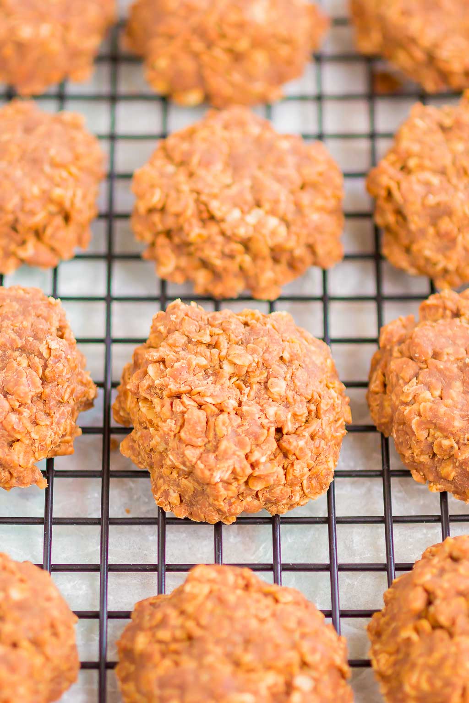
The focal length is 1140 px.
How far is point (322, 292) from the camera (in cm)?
34.4
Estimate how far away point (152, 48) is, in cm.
35.5
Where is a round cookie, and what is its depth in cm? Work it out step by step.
Location: (231, 412)
Opposite edges: (123, 374), (339, 450)
Size in pixels = √((339 − 123)² + (450 − 374)²) = 229 px
Physical size ≈ 6.0 cm
Depth = focal length × physical size ÷ size in pixels = 1140 × 6.0 ÷ 229 = 29.9 cm
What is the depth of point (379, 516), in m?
0.318
